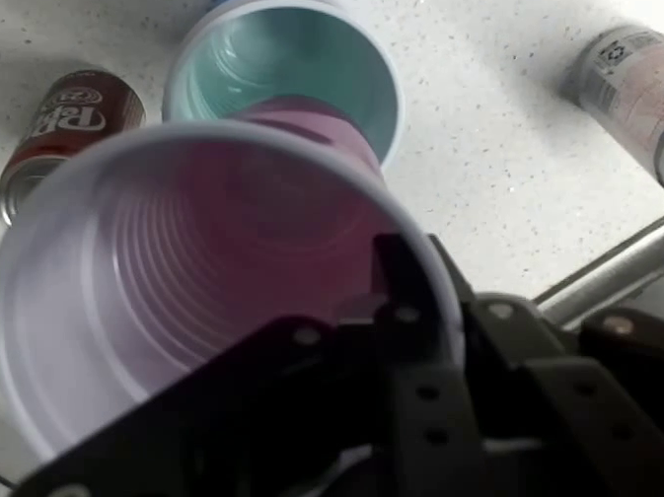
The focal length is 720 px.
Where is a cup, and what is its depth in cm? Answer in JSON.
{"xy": [275, 44], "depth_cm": 37.7}
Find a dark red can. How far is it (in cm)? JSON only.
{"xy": [91, 108], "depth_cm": 35.5}
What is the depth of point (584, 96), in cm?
40.7
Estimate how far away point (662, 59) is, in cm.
36.2
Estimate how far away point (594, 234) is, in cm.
47.4
